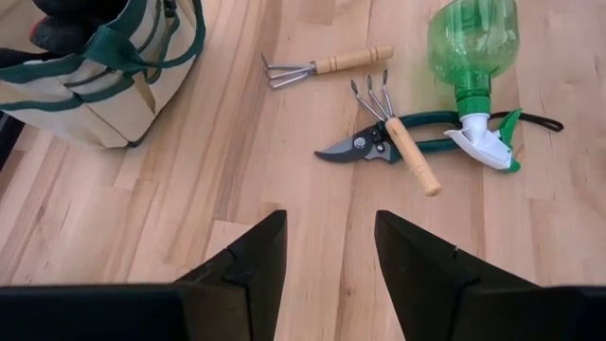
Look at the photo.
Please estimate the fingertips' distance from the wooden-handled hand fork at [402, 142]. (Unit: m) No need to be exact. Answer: 0.21 m
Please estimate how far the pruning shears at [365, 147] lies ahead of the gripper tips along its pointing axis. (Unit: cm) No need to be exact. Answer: 22 cm
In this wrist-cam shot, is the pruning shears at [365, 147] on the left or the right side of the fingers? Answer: right
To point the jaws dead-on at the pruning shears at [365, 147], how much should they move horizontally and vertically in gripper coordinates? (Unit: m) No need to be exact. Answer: 0.05 m right, then 0.03 m down
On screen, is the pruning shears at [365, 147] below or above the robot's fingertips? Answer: above
